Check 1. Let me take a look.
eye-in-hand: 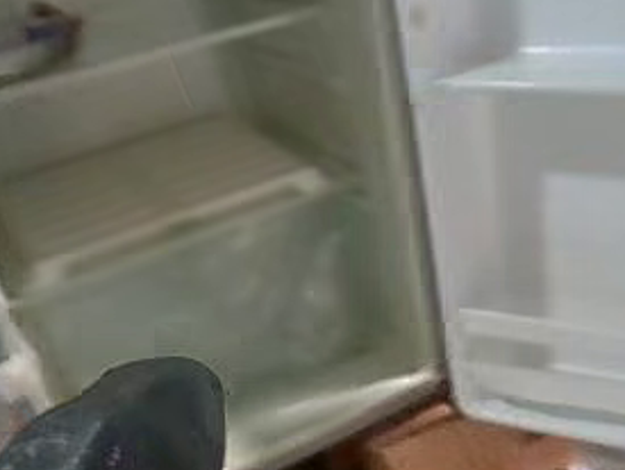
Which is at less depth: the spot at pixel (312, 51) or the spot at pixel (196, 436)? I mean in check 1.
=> spot at pixel (196, 436)
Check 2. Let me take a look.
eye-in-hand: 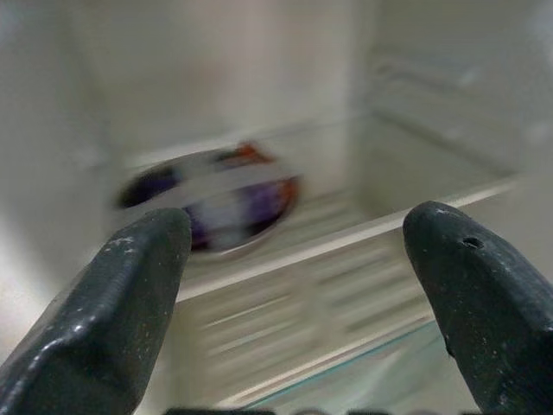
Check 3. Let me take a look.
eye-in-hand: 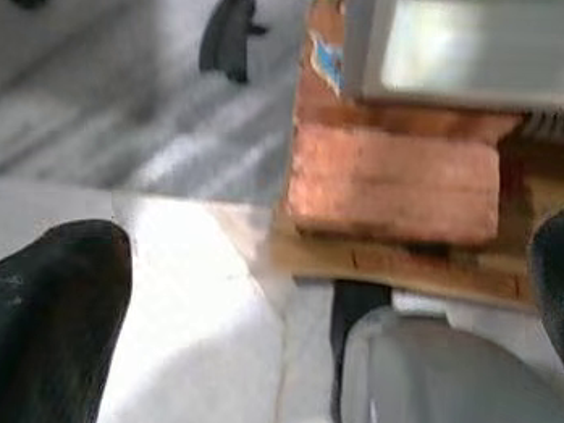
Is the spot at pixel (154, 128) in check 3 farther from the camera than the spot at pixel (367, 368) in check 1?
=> no
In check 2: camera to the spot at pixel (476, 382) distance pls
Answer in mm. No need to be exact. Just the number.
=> 71
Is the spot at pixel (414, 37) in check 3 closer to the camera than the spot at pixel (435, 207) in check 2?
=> no
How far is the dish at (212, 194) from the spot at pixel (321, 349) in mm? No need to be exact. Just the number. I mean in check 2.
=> 209
